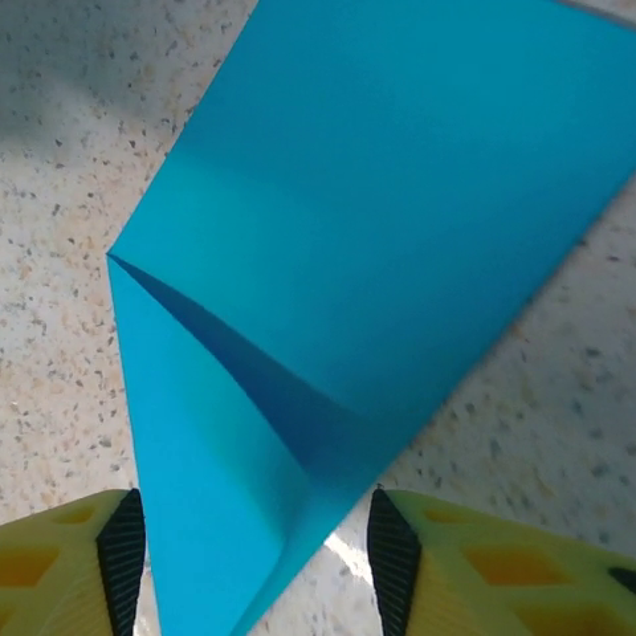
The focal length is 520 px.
What lateral and vertical jog brings the TCP onto the line toward the teal paper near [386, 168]? Answer in millimeters. Roughly is fine. Count right and up as positive.
(+31, +51)
Would a 100 mm advance of the TCP along its approach vector fall short of the teal paper? Return a boolean.
False
